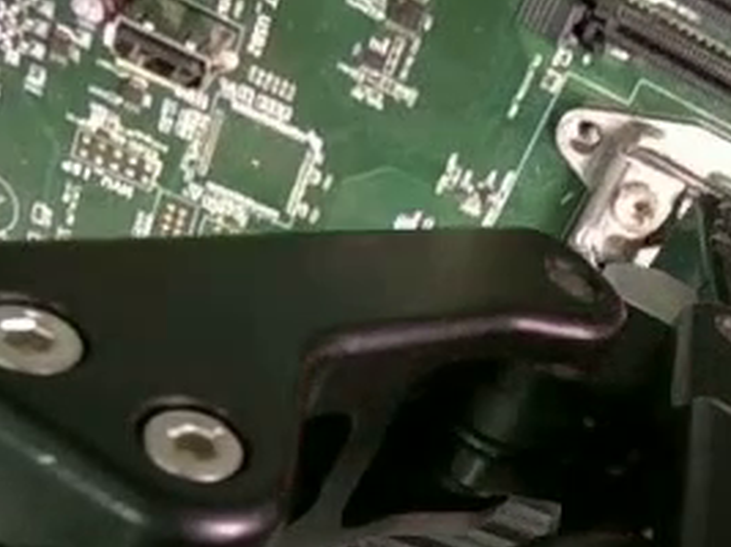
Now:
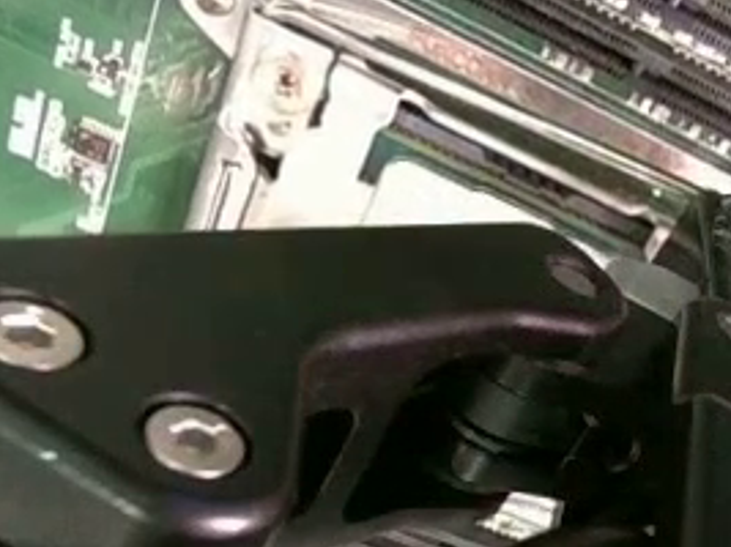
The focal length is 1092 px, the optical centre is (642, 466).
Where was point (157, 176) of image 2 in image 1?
hidden
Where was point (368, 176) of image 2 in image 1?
hidden
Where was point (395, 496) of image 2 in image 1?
on the gripper
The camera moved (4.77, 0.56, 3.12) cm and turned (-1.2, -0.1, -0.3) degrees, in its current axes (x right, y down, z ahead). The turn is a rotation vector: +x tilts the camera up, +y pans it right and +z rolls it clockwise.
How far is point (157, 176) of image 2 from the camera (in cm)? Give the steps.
Same point in image 1: hidden, so can't triangulate
Depth by eye ~ 16.0 cm
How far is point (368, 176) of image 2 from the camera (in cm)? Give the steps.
Same point in image 1: hidden, so can't triangulate
Depth by eye ~ 15.3 cm
